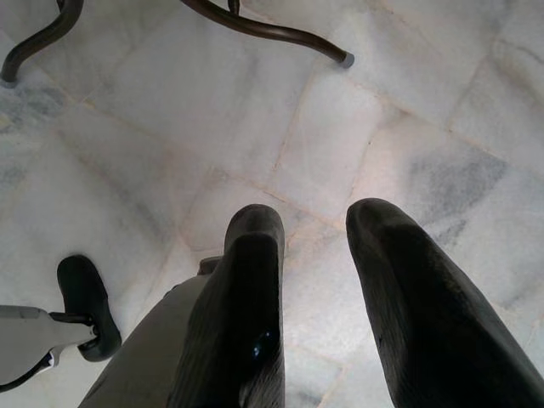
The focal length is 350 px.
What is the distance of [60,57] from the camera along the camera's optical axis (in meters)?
0.644

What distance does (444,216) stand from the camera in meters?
0.658

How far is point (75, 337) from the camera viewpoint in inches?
20.97

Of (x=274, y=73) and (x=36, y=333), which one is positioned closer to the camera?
(x=36, y=333)

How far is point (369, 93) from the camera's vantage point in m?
0.654

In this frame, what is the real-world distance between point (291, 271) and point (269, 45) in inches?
17.01

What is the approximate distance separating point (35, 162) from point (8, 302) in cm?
26.4

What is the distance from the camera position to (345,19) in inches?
25.80

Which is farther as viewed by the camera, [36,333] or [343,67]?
[343,67]

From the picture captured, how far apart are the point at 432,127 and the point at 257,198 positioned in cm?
36.1

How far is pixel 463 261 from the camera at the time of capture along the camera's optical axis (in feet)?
2.169

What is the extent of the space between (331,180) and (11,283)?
633 mm

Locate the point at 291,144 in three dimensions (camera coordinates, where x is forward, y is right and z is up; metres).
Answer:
(0.650, 0.035, 0.109)

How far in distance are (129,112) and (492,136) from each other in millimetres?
696

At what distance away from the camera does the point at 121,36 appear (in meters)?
0.647

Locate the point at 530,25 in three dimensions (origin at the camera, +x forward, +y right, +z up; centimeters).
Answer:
(66.3, 49.8, 34.4)

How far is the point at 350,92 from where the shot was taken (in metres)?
0.653

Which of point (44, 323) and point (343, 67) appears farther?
point (343, 67)

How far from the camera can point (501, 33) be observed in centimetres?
66.2

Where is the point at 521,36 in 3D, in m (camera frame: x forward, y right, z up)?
(0.662, 0.480, 0.321)

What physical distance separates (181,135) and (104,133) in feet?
0.479
